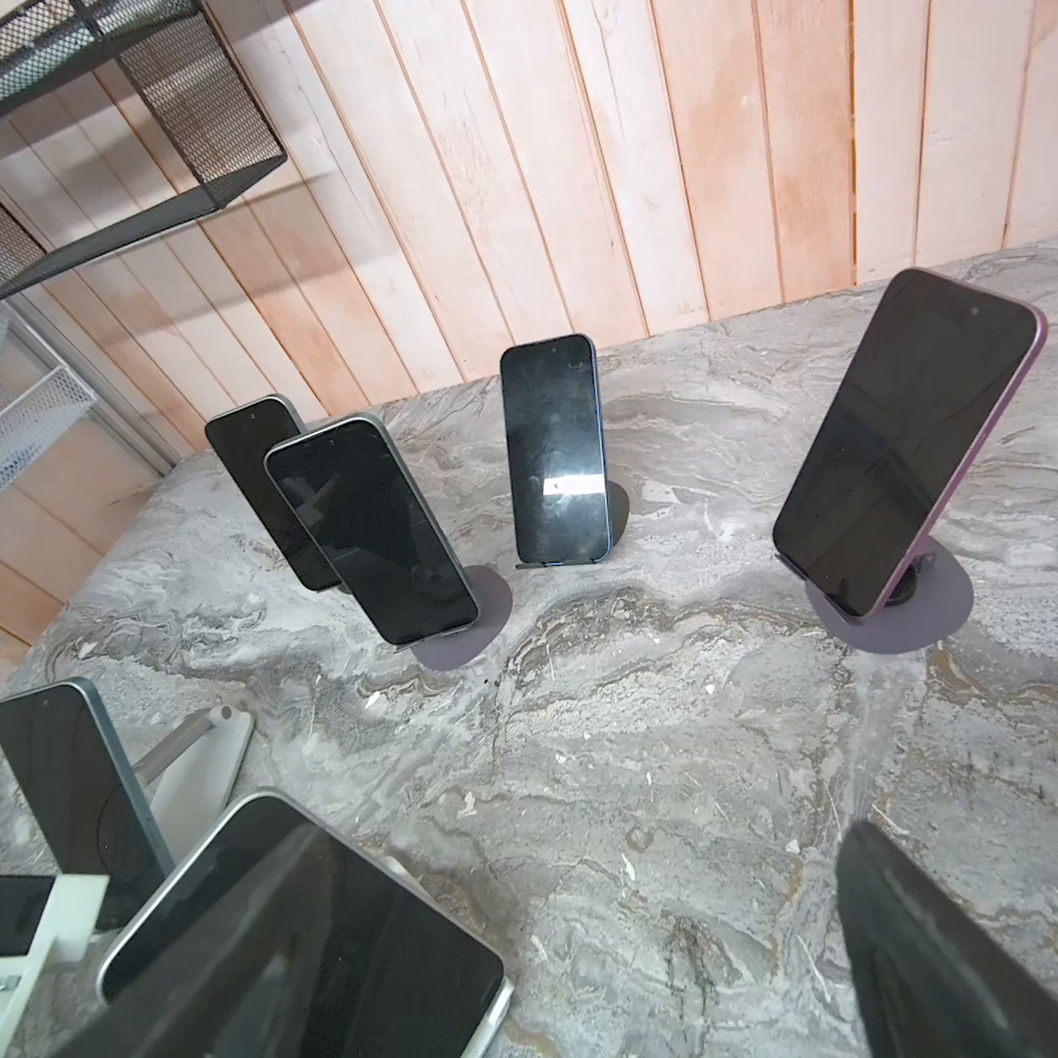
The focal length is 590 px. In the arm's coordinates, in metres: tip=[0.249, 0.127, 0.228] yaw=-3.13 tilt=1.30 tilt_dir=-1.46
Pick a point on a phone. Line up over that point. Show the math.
Phone: at (949, 346)
Where the gripper would land: (768, 1047)
Gap right in the picture ~ 0.143 m
Gap up in the picture ~ 0.195 m
Picture right, in the arm's axes = (cos(yaw), sin(yaw)) = (cos(-3.13), sin(-3.13)) = (-1.000, -0.012)
Picture up, in the arm's axes = (-sin(yaw), cos(yaw)) = (0.012, -1.000)
Move = gap right * picture right + gap up * picture up = 0.143 * (-1.000, -0.012) + 0.195 * (0.012, -1.000) = (-0.141, -0.197) m
Goal = tip + move = (0.249, 0.127) + (-0.141, -0.197) = (0.108, -0.070) m
Distance to move = sqrt((-0.141)**2 + (-0.197)**2) = 0.242 m
Already lined up (within 0.02 m)? 0.242 >= 0.02, so no
